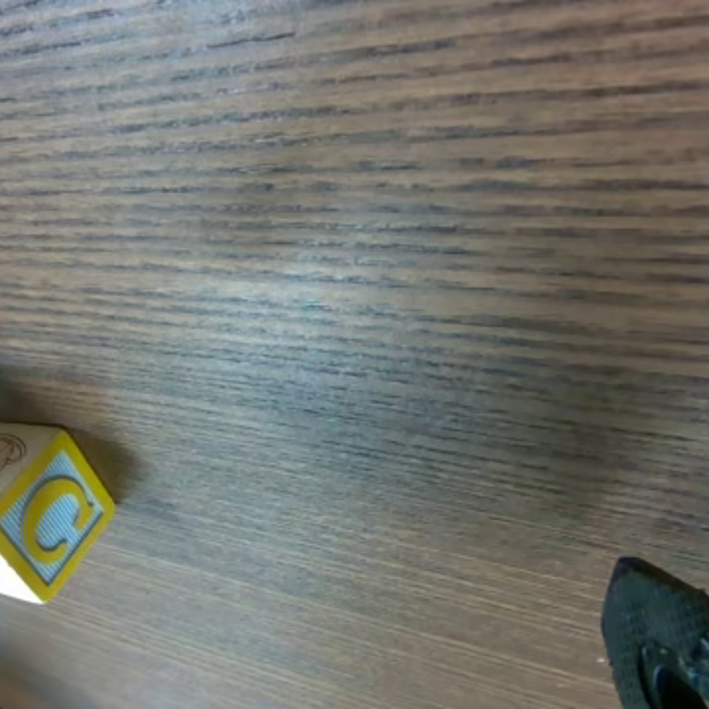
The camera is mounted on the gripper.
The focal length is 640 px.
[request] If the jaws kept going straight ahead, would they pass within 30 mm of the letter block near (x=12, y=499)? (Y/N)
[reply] N.
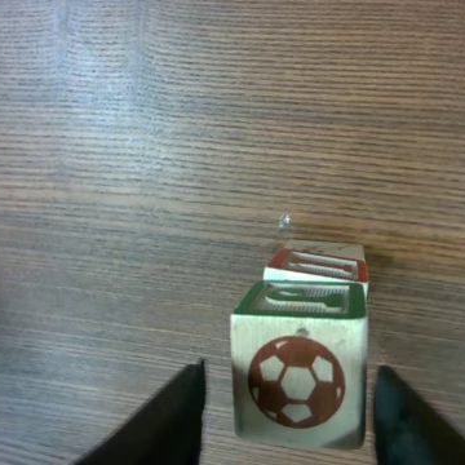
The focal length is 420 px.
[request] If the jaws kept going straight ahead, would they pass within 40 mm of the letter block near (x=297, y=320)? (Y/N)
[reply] Y.
